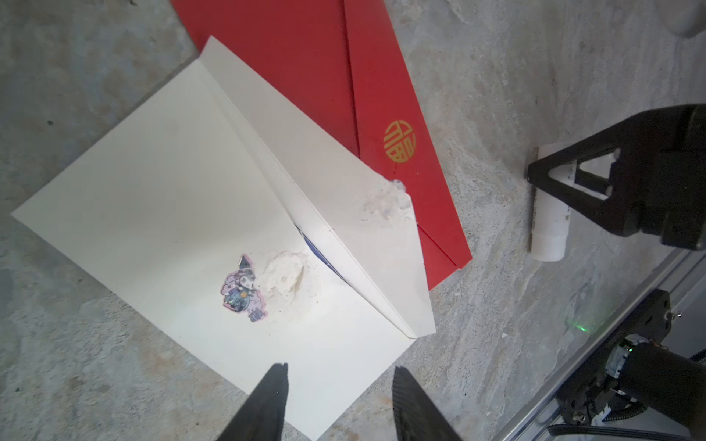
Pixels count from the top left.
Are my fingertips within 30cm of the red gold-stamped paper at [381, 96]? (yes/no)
yes
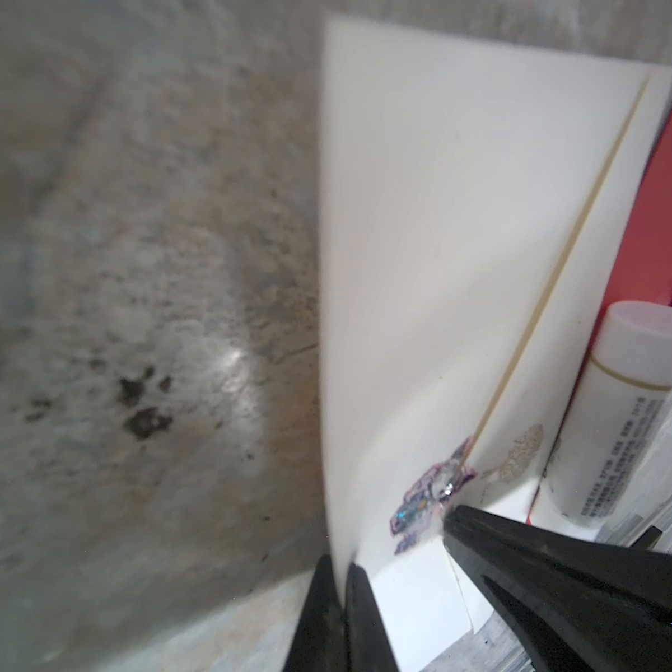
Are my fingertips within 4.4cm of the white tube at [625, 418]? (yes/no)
no
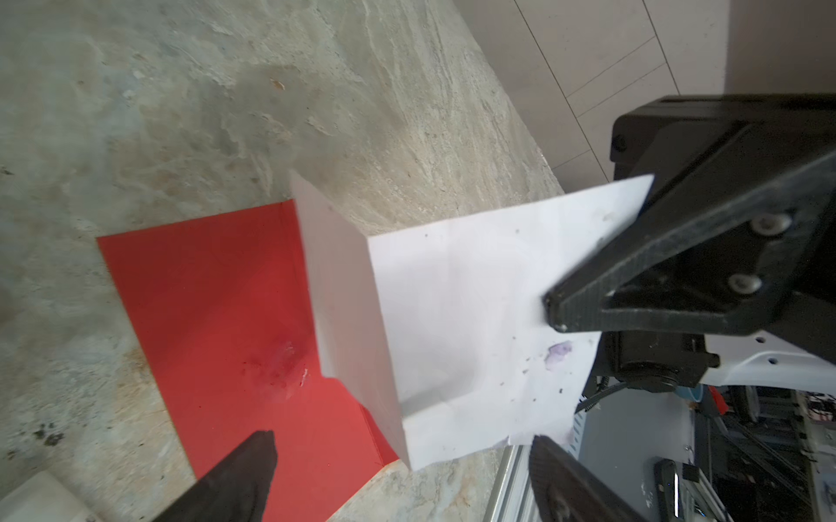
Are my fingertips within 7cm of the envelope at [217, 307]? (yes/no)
no
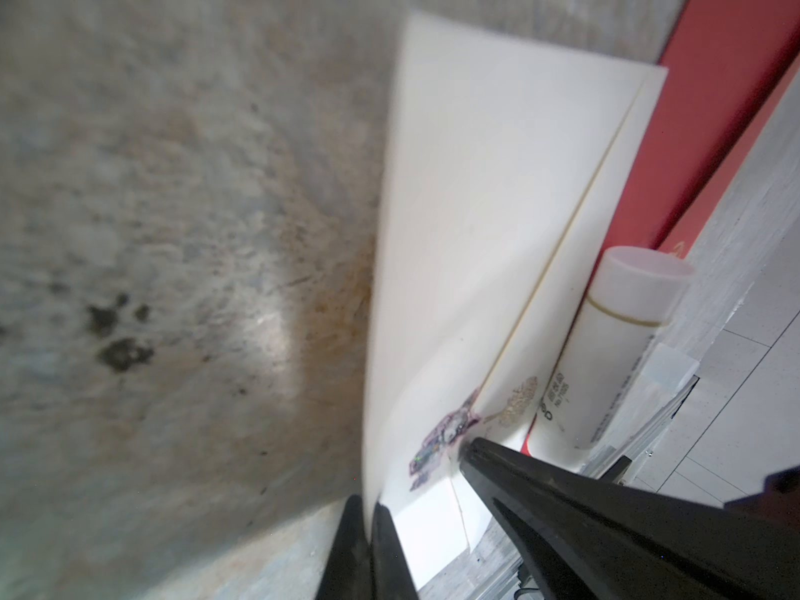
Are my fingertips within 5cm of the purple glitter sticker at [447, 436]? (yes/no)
yes
